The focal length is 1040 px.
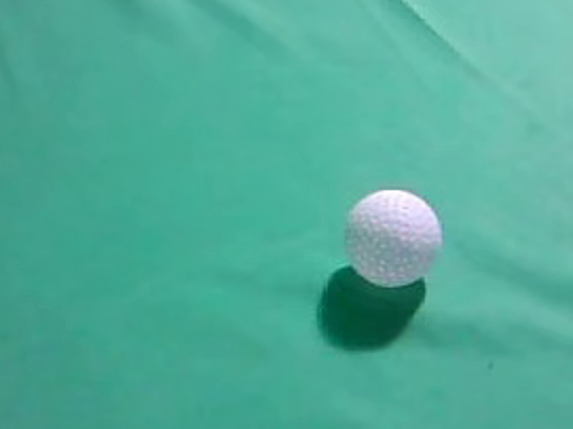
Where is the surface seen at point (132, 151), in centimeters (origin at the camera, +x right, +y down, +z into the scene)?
(-7.9, -3.2, 53.1)

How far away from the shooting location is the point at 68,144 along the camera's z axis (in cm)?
53.9

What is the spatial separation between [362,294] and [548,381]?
0.085 metres

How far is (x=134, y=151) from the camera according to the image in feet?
1.742

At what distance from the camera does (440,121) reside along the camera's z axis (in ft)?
1.736

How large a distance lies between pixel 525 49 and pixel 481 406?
246 mm

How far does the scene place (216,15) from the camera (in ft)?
2.047

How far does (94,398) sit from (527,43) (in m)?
0.314

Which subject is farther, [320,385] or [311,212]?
[311,212]

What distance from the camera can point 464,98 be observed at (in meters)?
0.543

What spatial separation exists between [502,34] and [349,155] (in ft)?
0.432

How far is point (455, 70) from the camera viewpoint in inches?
22.10

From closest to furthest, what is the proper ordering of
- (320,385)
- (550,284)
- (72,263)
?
(320,385) < (550,284) < (72,263)

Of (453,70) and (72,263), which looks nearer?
(72,263)

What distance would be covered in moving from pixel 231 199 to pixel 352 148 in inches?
2.67

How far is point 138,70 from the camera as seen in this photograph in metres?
0.586

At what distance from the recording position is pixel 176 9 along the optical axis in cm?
63.4

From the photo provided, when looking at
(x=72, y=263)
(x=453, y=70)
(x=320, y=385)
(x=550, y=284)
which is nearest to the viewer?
(x=320, y=385)

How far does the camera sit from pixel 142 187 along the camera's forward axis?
1.669 feet

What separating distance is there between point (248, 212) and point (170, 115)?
9.3 centimetres

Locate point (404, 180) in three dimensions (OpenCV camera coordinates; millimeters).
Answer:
(56, -16, 496)

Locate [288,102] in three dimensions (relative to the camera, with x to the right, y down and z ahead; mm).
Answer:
(1, -59, 552)
